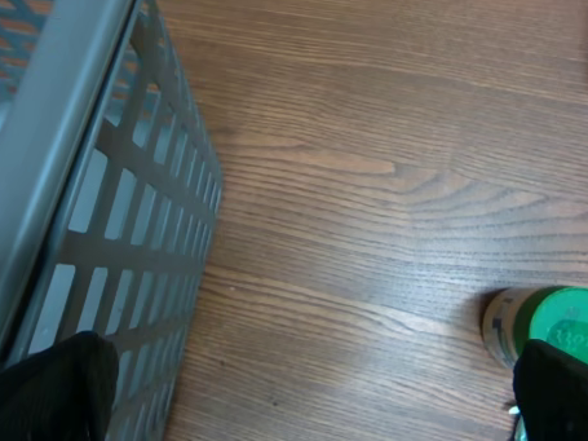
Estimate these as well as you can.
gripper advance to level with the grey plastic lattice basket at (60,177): 0.8 cm
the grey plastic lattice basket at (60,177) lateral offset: 5.0 cm to the left
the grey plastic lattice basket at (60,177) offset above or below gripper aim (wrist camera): 4.1 cm up
